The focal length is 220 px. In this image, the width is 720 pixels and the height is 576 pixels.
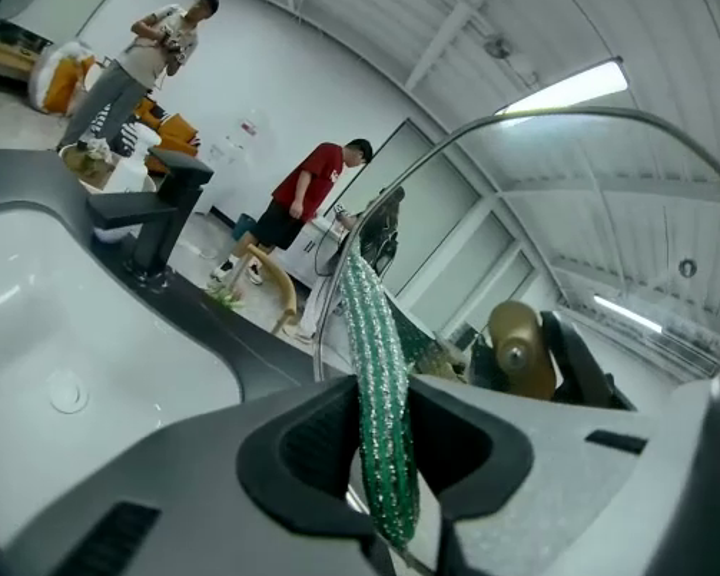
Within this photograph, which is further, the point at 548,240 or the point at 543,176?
the point at 548,240

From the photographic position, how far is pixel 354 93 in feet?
6.830

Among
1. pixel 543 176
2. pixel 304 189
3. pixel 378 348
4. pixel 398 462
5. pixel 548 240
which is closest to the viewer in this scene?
pixel 398 462

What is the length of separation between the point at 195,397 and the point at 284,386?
13.5 cm

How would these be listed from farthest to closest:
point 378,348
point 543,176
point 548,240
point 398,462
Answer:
point 548,240 → point 543,176 → point 378,348 → point 398,462

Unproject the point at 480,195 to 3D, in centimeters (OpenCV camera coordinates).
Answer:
(178.8, -137.7, 276.0)

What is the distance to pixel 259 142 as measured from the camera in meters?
2.093

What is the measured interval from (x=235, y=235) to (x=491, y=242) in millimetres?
3615

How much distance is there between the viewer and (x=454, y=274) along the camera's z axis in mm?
3136

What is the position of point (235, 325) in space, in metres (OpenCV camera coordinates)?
(-0.207, 0.065, 0.336)

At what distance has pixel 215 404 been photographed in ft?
0.664

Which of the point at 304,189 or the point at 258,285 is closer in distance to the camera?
the point at 304,189

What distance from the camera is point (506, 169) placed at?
2278 mm

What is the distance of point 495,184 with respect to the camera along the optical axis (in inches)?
96.27

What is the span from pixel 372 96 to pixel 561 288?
4.667 metres

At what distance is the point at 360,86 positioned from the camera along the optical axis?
80.66 inches

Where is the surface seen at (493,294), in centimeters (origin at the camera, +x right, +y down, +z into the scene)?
(234.7, 14.1, 341.0)

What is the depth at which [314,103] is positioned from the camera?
2.073m

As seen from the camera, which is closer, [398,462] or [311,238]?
[398,462]

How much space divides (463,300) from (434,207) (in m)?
1.601

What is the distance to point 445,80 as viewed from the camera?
5.401ft

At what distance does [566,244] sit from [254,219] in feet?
14.449

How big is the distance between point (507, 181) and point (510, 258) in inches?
49.27
